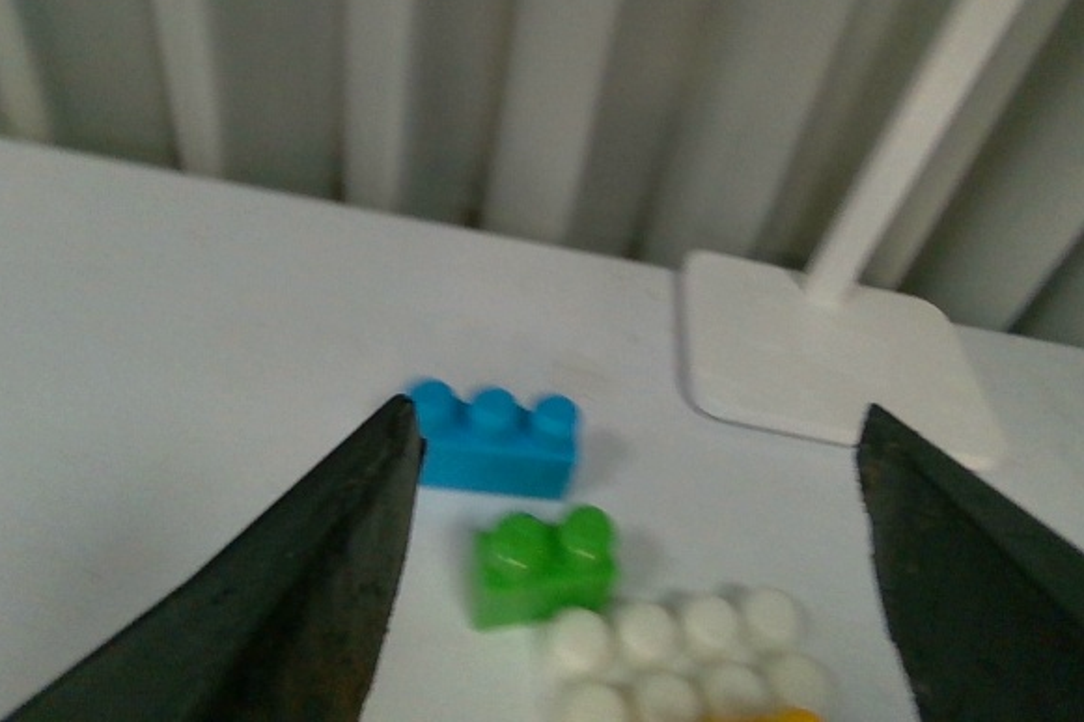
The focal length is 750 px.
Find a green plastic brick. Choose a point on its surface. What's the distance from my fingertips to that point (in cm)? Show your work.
Where the fingertips would meet: pixel (636, 420), depth ≈ 10.2 cm
Green plastic brick: pixel (538, 568), depth ≈ 32.2 cm
Forward = object depth − fingertip depth = 32.2 − 10.2 = 22.0 cm
Right of the fingertips ≈ -2.0 cm
Down from the fingertips ≈ 10.4 cm
Straight-line distance = √(forward² + right² + down²) = √(22.0² + (-2.0)² + 10.4²) = 24.4 cm
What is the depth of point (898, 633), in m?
0.090
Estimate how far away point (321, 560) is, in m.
0.069
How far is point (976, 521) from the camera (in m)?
0.075
